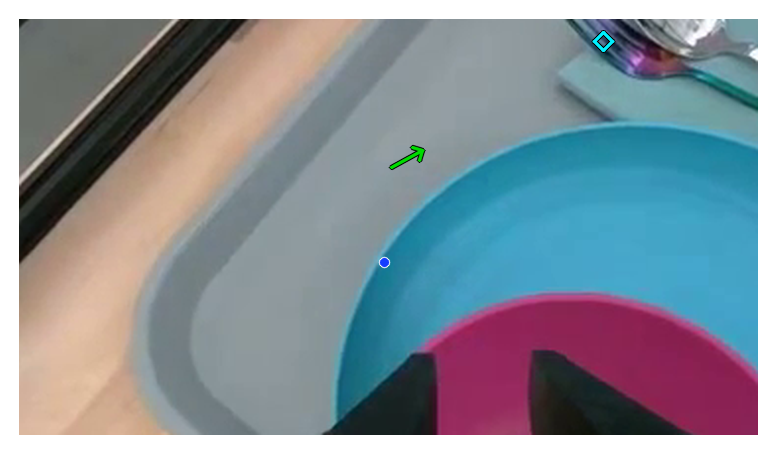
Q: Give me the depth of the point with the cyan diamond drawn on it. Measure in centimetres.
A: about 34.7 cm
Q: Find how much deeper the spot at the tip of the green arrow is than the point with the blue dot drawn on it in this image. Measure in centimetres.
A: about 6.2 cm
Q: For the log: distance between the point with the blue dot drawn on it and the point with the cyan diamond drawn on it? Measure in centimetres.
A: about 17.6 cm
